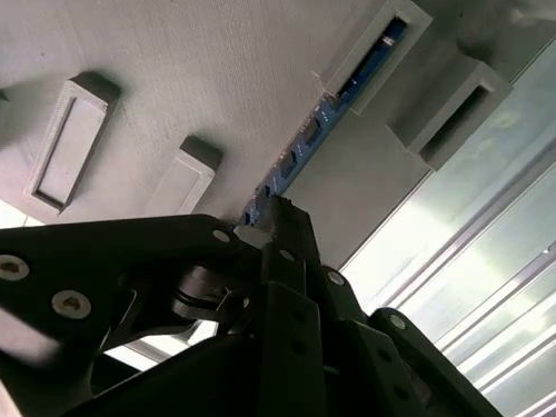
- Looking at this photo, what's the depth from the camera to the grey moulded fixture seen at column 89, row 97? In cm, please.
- I'd estimate 16.3cm.
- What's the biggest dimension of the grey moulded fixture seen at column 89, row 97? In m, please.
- Around 0.059m, longest side.
